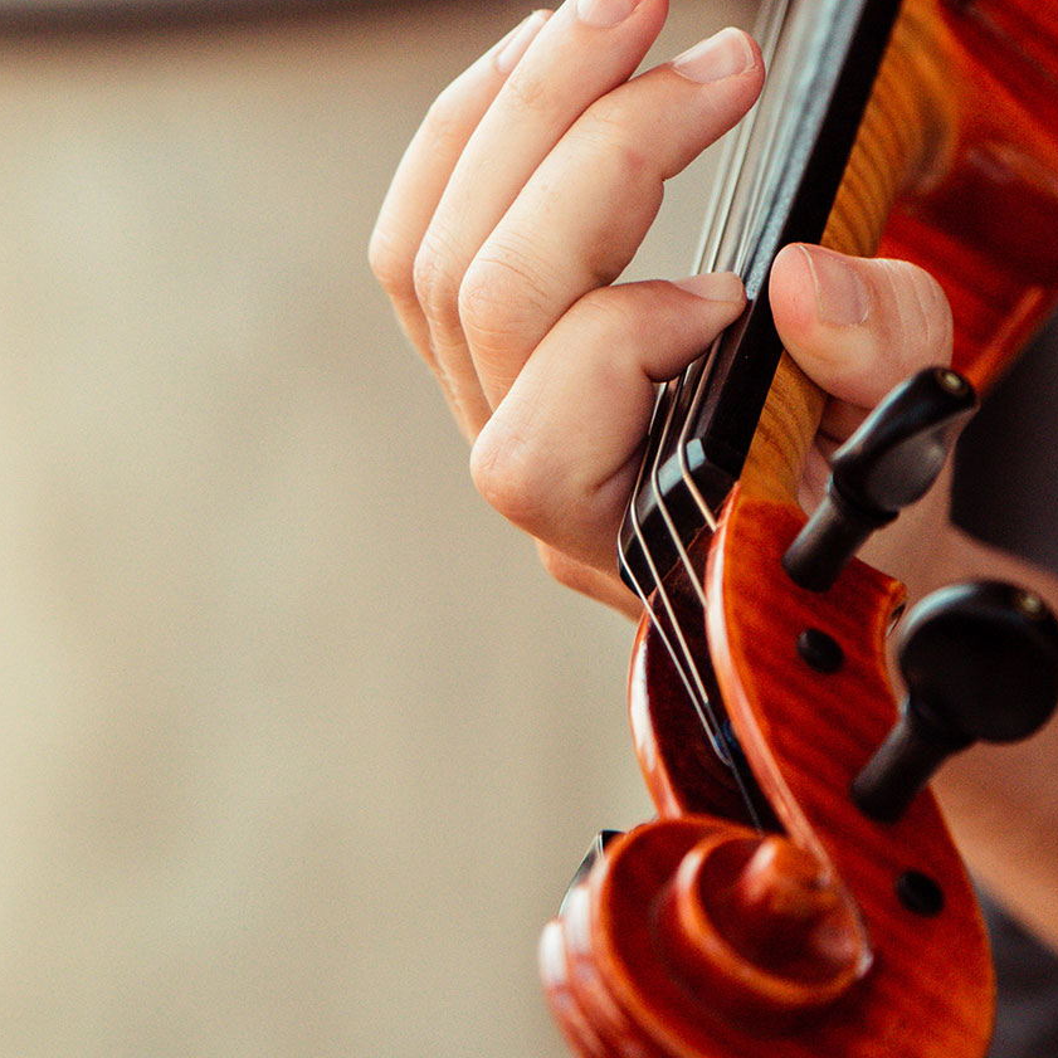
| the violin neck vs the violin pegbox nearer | The violin pegbox |
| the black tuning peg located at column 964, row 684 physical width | 19 mm |
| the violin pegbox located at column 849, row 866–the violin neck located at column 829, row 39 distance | 163 mm |
